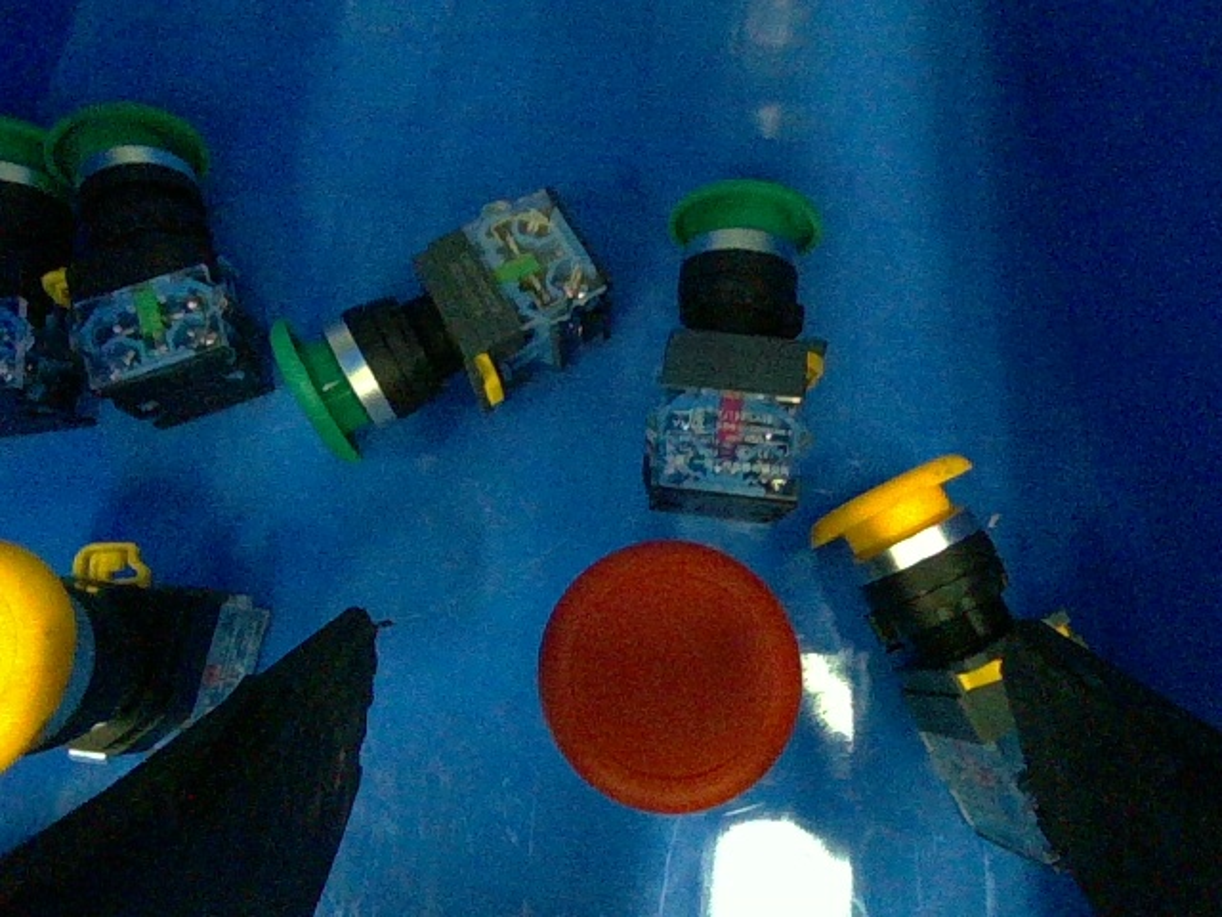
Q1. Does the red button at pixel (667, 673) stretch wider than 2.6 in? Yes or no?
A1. No.

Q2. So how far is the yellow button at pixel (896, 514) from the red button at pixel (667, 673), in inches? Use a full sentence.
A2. The red button at pixel (667, 673) lies at a distance from the yellow button at pixel (896, 514) of about 3.0 in.

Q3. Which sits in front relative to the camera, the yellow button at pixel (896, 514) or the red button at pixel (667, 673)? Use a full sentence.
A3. Of the yellow button at pixel (896, 514) and the red button at pixel (667, 673), the one in front from the camera's view is the red button.

